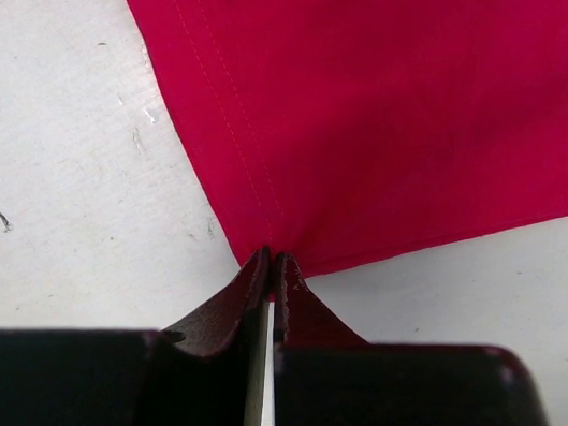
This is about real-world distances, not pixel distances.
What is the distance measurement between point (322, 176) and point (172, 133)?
5.3 centimetres

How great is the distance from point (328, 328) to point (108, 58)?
111 millimetres

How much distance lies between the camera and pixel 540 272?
0.150 m

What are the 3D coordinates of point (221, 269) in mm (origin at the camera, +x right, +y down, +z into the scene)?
(-24, 22, 160)

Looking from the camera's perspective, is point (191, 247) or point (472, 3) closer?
point (472, 3)

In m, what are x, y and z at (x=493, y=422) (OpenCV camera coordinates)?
(0.015, 0.015, 0.029)

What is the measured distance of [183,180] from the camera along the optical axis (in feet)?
0.486

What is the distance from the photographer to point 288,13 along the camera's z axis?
0.408 feet

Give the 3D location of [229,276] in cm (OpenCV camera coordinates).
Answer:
(-2.1, 2.4, 16.1)

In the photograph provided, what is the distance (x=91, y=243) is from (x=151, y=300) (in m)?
0.032

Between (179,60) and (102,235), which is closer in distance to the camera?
(179,60)

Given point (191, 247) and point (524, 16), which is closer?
point (524, 16)

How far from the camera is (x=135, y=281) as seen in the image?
0.541 feet

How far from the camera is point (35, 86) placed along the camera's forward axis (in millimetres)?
140

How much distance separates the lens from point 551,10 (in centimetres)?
11.9

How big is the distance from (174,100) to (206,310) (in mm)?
77

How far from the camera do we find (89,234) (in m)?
0.159

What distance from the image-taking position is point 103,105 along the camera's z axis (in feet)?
0.462

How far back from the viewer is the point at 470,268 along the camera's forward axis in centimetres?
15.2

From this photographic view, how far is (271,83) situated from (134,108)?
4.7 cm

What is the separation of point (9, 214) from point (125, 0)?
9.0cm
